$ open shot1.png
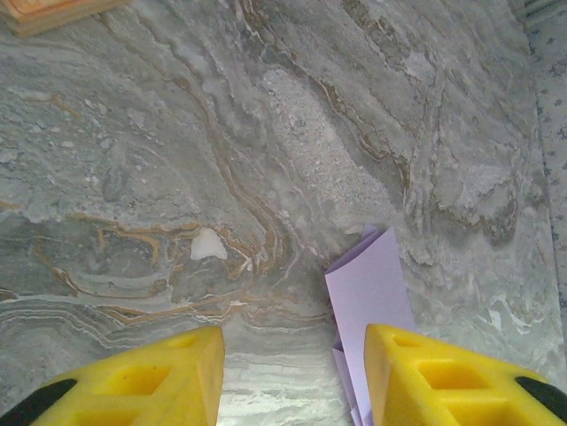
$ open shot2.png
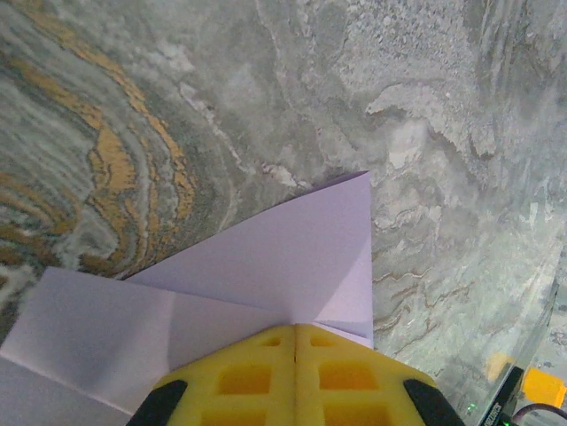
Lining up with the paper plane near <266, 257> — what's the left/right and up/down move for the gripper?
Roughly 0.6 cm left and 2.8 cm up.
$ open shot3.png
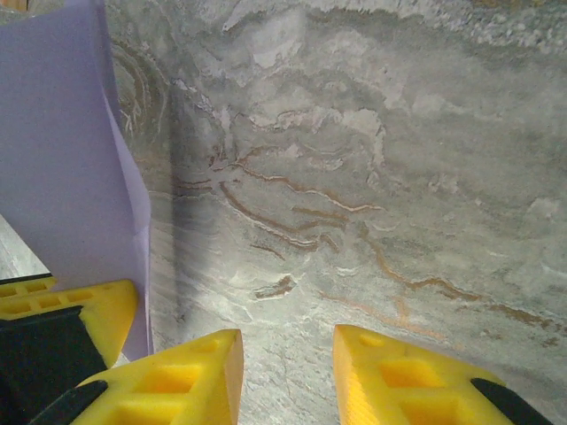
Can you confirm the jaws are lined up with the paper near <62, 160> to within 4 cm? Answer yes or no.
no
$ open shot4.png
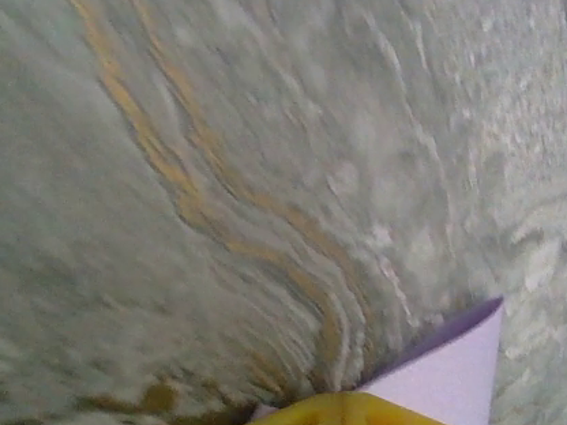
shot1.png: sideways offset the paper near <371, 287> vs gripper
Estimate: 6.1 cm right.
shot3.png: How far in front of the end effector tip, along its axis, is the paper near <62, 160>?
I'd say 7.5 cm.
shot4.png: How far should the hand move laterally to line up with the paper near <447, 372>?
I'd say 2.3 cm right.
